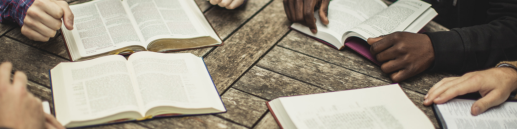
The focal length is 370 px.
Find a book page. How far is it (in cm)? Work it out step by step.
Pixel: (173, 80)
Opposite edges: (128, 61), (218, 97)
Span in pixels = sqrt((218 - 128)^2 + (97 - 61)^2) = 97 px
Real span ≈ 16.4 cm
Depth = focal length * real span / span in pixels = 370 * 16.4 / 97 = 62.6 cm
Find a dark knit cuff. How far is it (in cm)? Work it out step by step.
Pixel: (447, 51)
Opposite edges: (441, 31), (454, 72)
Span in pixels = sqrt((454 - 441)^2 + (72 - 31)^2) = 43 px
Real span ≈ 8.2 cm
Depth = focal length * real span / span in pixels = 370 * 8.2 / 43 = 70.6 cm
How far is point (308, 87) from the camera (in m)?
0.679
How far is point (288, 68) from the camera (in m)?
0.725
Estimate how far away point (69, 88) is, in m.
0.575
